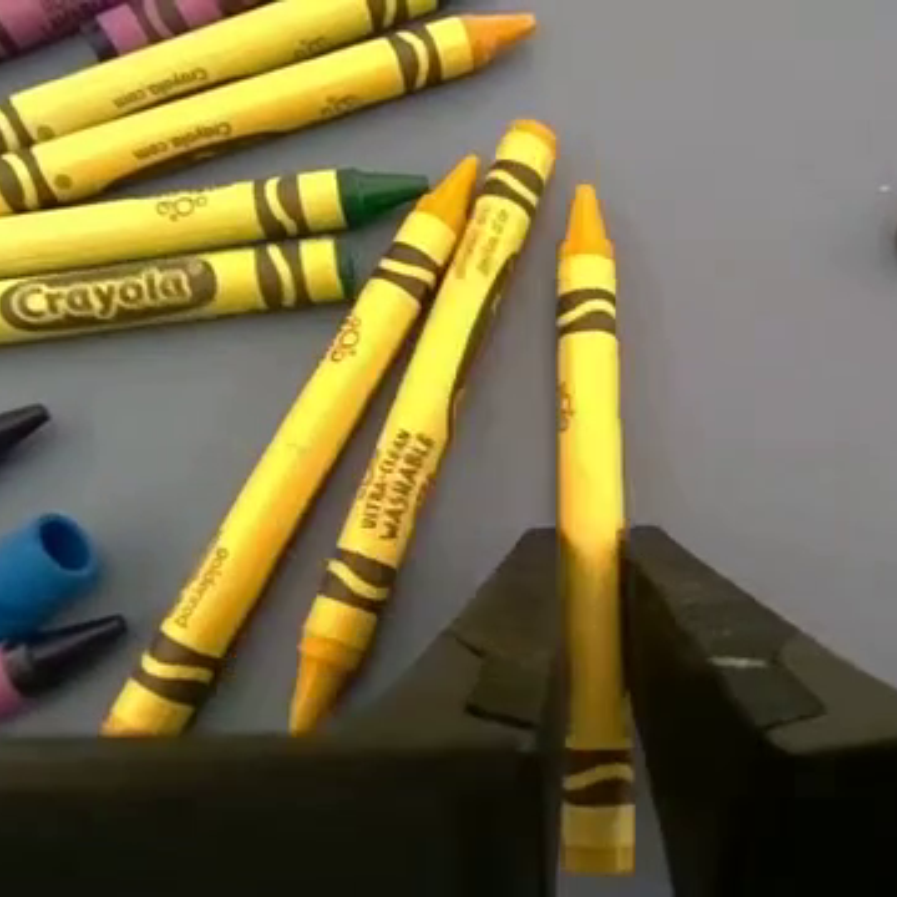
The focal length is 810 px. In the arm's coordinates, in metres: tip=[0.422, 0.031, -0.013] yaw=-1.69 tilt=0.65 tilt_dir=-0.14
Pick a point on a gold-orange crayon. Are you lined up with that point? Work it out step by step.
Gold-orange crayon: at (586, 374)
Going straight down, the gripper lands at: (596, 583)
Error right in the picture ≈ -0.002 m
Error up in the picture ≈ 0.027 m
Picture right, in the arm's axes = (cos(yaw), sin(yaw)) = (cos(-1.69), sin(-1.69)) = (-0.119, -0.993)
Picture up, in the arm's axes = (-sin(yaw), cos(yaw)) = (0.993, -0.119)
Move = error right × picture right + error up × picture up = -0.002 × (-0.119, -0.993) + 0.027 × (0.993, -0.119) = (0.027, -0.001) m
Goal = tip + move = (0.422, 0.031) + (0.027, -0.001) = (0.449, 0.030) m
Length of the move = √(0.027² + (-0.001)²) = 0.027 m
Lined up (within 0.02 m)? 0.027 ≥ 0.02, so no
